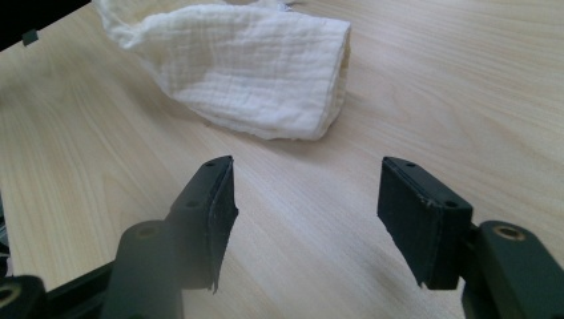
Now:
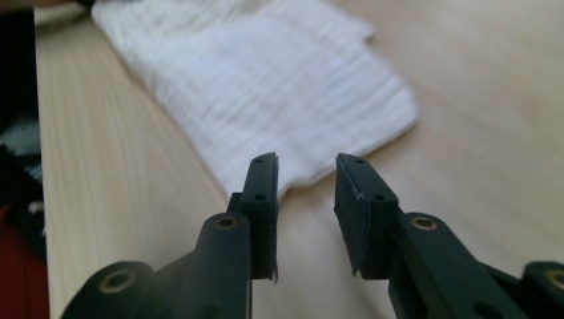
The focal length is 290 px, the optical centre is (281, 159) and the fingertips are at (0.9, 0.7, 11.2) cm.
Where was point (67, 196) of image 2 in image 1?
[30, 224]
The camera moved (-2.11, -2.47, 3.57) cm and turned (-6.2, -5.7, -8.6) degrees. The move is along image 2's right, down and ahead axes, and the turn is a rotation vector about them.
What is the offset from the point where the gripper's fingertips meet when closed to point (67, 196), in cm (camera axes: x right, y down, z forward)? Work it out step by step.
In image 1: (30, 224)
Lens distortion: small
With the camera's turn undone = (30, 224) rotated by (6.2, 5.7, 8.6) degrees = (75, 155)
Shift in y = 155 - 196 = -41 px
Pixels from centre = 155 - 159 = -4 px
Depth = (focal length · move down - pixels from centre · move ahead) / shift = (290 · (-2.47) - (-4) · 3.57) / (-41) = (-716.3 - (-14.28)) / (-41) = -702.02 / (-41) = 17.1 cm
Right of the camera ≈ -12.8 cm
Down from the camera ≈ 2.2 cm
From the fingertips = (right, down, depth) - fingertips = (-12.8, 2.2, 17.1) - (0.9, 0.7, 11.2) = (-13.7, 1.5, 5.9) cm
Would the fingertips close on that exact spot? no
